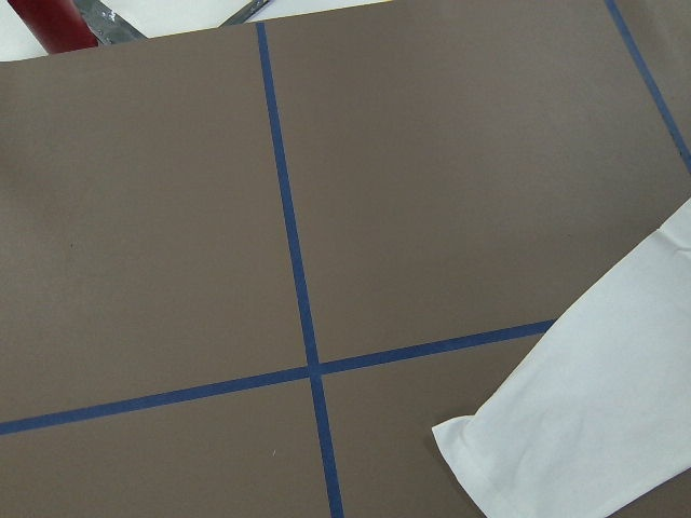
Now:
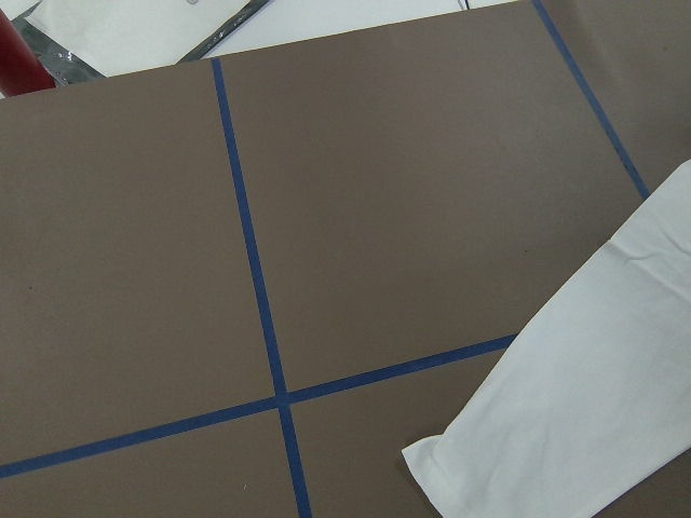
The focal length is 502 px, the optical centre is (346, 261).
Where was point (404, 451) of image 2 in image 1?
[434, 429]
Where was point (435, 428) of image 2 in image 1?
[467, 409]
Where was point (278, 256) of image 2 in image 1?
[315, 227]
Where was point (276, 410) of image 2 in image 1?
[308, 380]
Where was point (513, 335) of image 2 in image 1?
[552, 320]
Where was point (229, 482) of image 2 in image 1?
[259, 447]
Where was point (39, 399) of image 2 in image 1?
[76, 354]
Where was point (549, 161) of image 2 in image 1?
[599, 143]
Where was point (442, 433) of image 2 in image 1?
[473, 413]
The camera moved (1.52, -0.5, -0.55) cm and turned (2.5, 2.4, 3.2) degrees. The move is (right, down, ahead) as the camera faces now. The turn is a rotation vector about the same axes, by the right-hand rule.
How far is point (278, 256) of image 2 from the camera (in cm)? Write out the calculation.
Same point in image 1: (315, 227)
Lens distortion: small
With the camera's turn undone = (315, 227) rotated by (-2.5, -2.4, -3.2) degrees = (293, 251)
Parallax in x = 293 - 278 = 15 px
Pixels from centre = 293 - 346 = -53 px
Depth = (focal length · move right - pixels from centre · move ahead) / parallax = (502 · 1.52 - (-53) · (-0.55)) / 15 = (763.04 - 29.15) / 15 = 733.89 / 15 = 48.9 cm
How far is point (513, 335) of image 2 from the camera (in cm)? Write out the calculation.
Same point in image 1: (552, 320)
Lens distortion: small
With the camera's turn undone = (552, 320) rotated by (-2.5, -2.4, -3.2) degrees = (532, 330)
Parallax in x = 532 - 513 = 19 px
Pixels from centre = 532 - 346 = 186 px
Depth = (focal length · move right - pixels from centre · move ahead) / parallax = (502 · 1.52 - 186 · (-0.55)) / 19 = (763.04 - (-102.3)) / 19 = 865.34 / 19 = 45.5 cm
